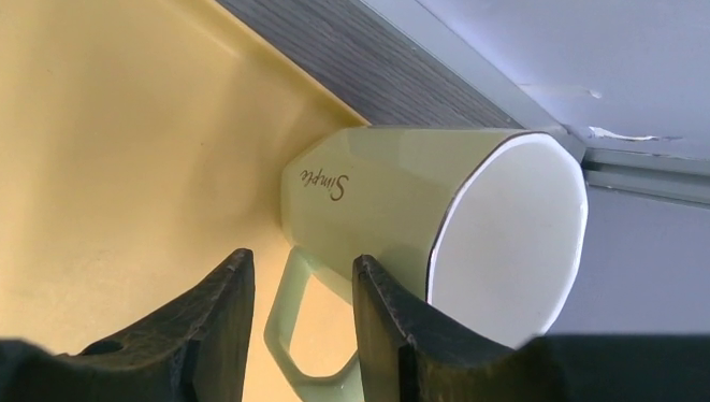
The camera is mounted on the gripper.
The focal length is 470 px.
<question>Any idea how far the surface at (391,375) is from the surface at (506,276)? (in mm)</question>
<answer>About 121 millimeters, straight-line.</answer>
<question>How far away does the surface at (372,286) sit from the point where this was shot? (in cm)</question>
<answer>The surface at (372,286) sits about 11 centimeters away.</answer>
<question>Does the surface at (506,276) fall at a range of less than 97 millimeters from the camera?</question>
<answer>no</answer>
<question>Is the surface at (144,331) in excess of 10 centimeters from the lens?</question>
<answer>no</answer>
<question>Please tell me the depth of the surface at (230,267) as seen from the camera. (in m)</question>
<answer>The surface at (230,267) sits about 0.12 meters away.</answer>
